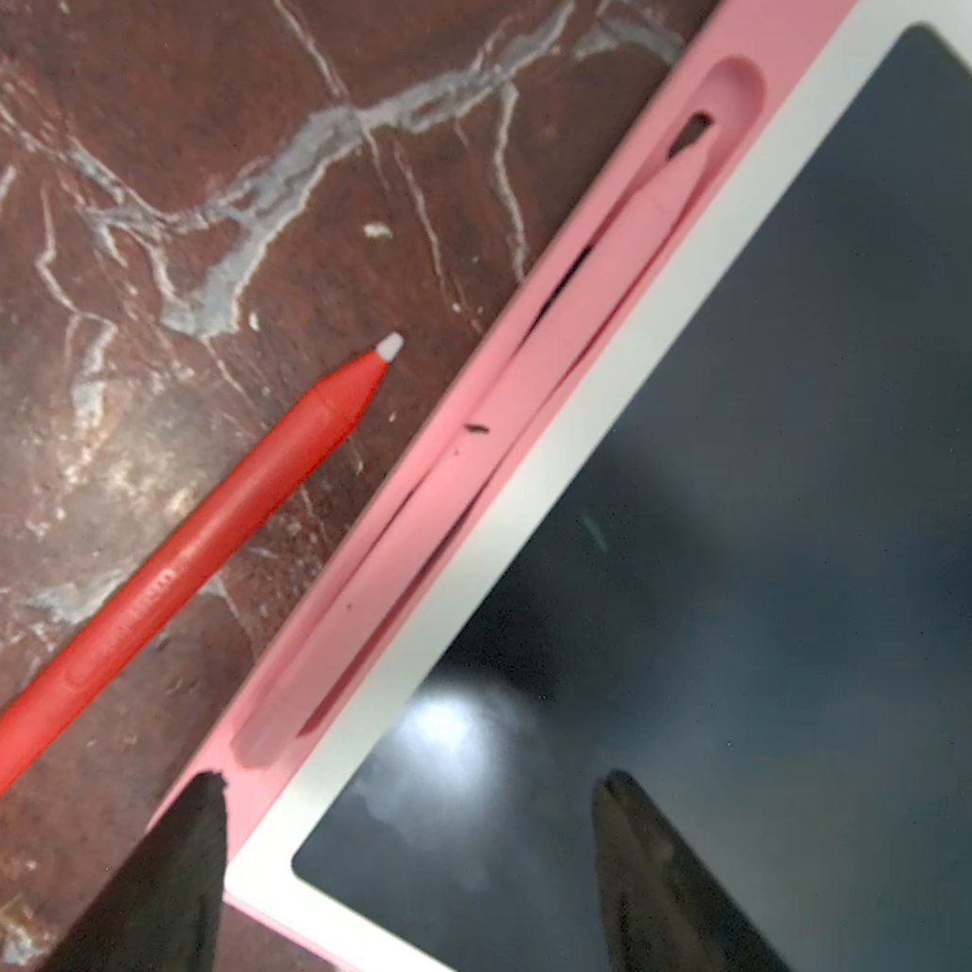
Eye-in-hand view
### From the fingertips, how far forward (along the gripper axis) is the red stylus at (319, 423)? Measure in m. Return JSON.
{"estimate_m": 0.029}

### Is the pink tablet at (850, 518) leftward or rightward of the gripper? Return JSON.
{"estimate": "right"}

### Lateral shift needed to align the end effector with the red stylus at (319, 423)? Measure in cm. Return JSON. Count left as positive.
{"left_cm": 1.5}

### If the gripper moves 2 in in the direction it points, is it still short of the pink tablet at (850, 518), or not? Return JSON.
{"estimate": false}

